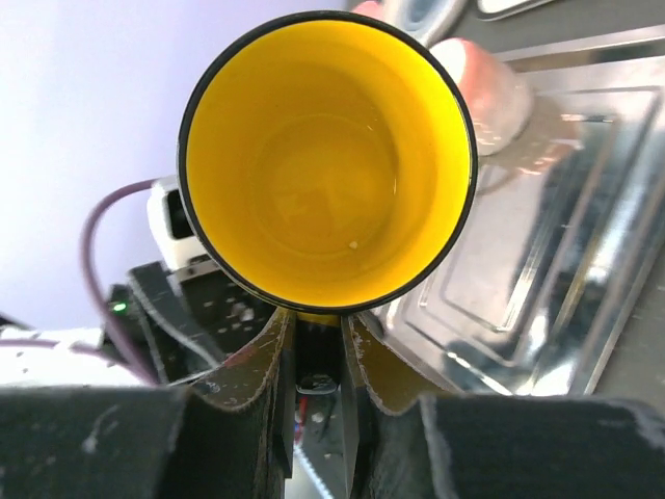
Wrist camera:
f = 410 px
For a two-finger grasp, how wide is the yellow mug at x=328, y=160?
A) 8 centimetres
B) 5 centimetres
A
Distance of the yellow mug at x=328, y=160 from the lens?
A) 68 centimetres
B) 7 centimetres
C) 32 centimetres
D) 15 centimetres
D
